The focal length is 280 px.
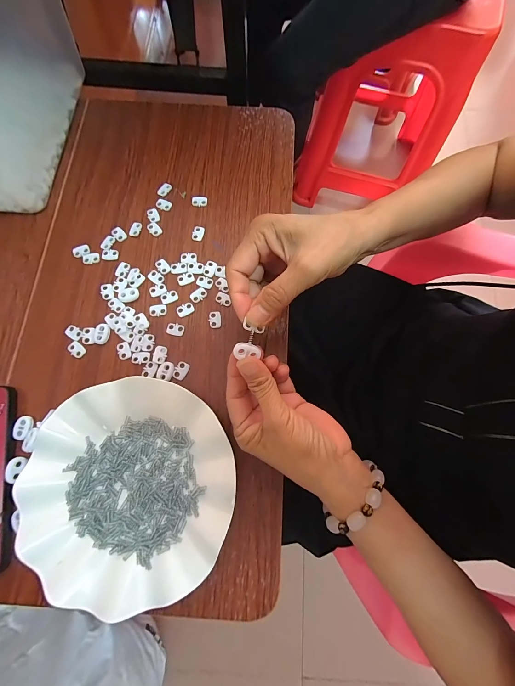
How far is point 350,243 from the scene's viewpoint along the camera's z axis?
21.3 centimetres

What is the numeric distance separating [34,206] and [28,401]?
23.3cm

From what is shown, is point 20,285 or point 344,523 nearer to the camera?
point 344,523

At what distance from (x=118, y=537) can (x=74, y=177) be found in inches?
16.34

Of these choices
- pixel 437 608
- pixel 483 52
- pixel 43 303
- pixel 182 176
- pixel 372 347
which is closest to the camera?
pixel 437 608

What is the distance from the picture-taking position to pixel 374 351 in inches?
16.21

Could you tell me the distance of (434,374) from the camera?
0.370 meters

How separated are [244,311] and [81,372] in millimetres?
195

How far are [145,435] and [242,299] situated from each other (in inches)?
6.46

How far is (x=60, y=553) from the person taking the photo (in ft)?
0.783

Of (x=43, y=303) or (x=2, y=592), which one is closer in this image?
(x=2, y=592)

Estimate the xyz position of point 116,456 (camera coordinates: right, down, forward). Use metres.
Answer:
(-0.134, 0.108, 0.265)

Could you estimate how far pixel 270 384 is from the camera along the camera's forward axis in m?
0.223

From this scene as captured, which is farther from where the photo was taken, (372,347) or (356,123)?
(356,123)

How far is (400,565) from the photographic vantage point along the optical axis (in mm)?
203

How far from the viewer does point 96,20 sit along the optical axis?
1074mm

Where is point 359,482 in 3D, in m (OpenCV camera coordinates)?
(0.077, 0.106, 0.212)

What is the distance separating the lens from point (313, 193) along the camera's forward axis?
91.8 centimetres

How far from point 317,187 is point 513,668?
1000mm

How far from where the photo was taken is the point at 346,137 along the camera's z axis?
3.485 ft

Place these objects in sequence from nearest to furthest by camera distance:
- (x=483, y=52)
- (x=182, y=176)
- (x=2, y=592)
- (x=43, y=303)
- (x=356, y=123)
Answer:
(x=2, y=592) < (x=43, y=303) < (x=182, y=176) < (x=483, y=52) < (x=356, y=123)

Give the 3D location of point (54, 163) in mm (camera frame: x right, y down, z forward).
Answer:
(-257, -228, 354)

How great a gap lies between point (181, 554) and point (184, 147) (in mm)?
462
